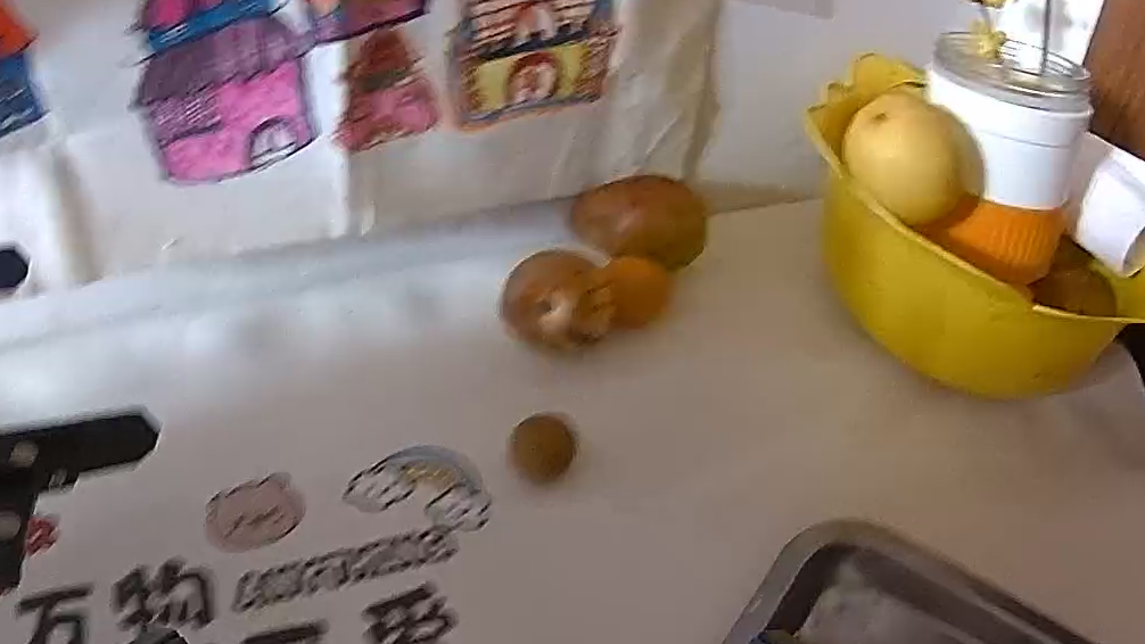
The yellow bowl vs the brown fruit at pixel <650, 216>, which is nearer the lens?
The yellow bowl
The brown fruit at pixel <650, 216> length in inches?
2.7 inches
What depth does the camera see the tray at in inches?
12.2 inches
